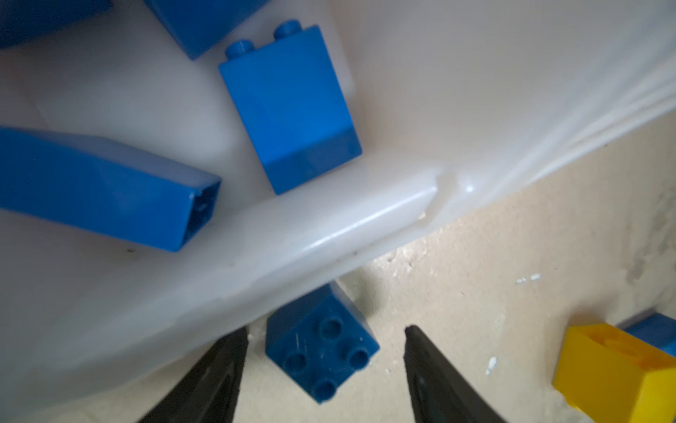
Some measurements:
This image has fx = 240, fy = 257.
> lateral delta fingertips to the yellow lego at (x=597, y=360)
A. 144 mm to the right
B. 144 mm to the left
A
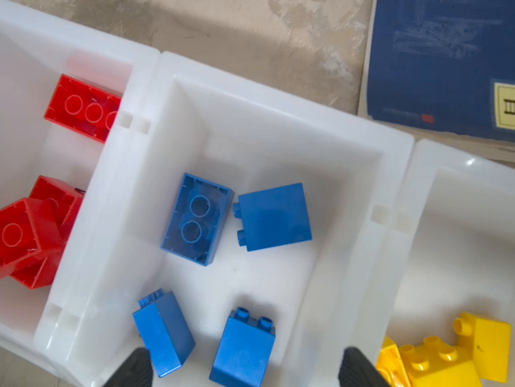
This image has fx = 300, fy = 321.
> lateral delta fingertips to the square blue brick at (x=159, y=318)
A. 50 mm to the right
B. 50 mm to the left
B
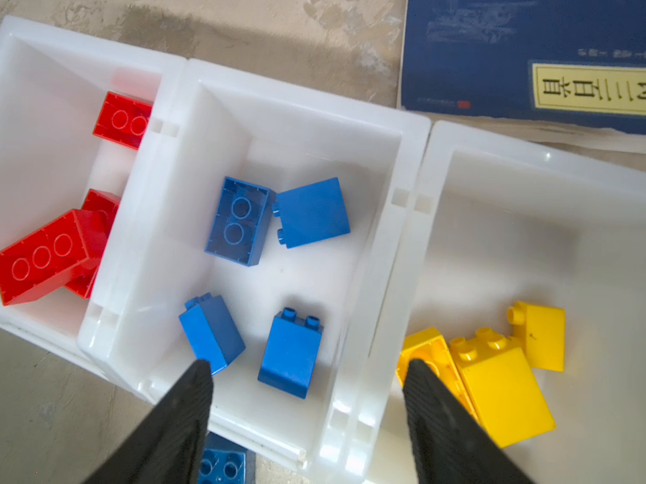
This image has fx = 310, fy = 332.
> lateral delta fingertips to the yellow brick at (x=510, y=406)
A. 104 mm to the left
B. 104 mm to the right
B
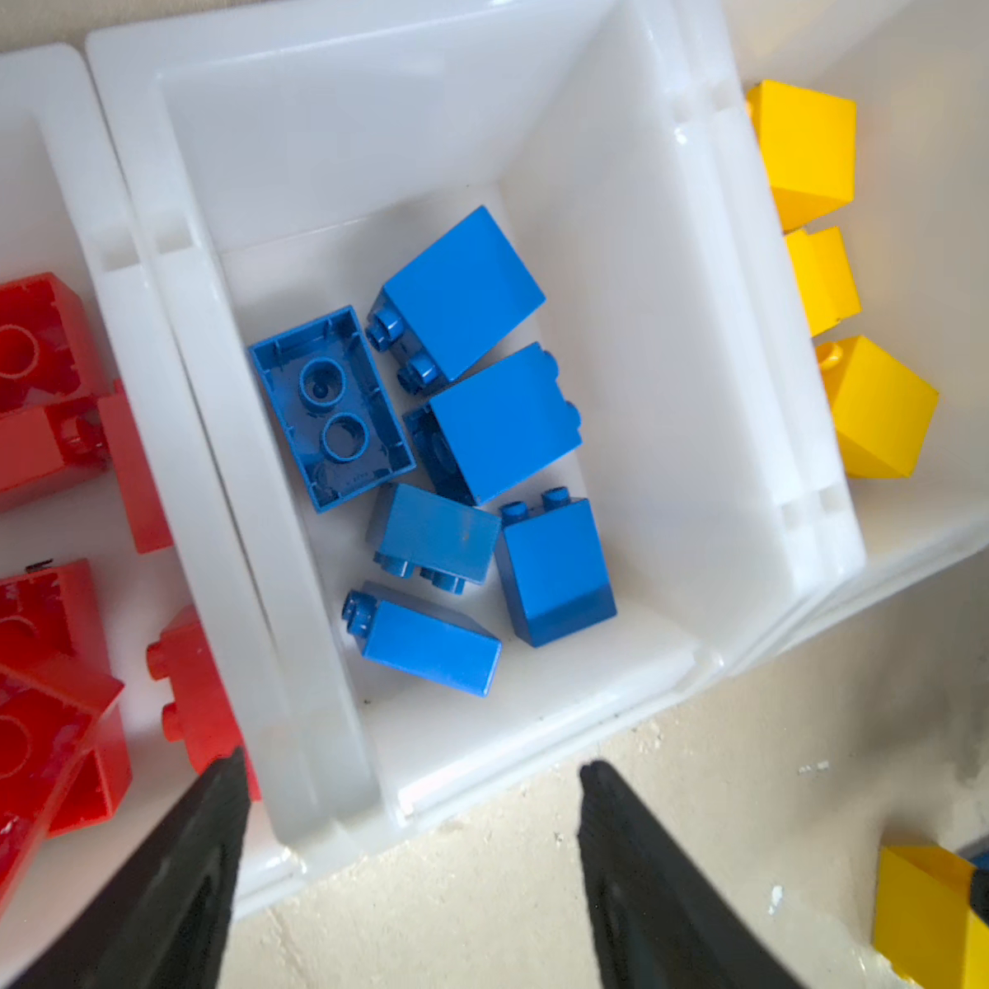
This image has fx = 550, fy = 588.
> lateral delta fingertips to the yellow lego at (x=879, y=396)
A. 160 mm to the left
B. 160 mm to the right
B
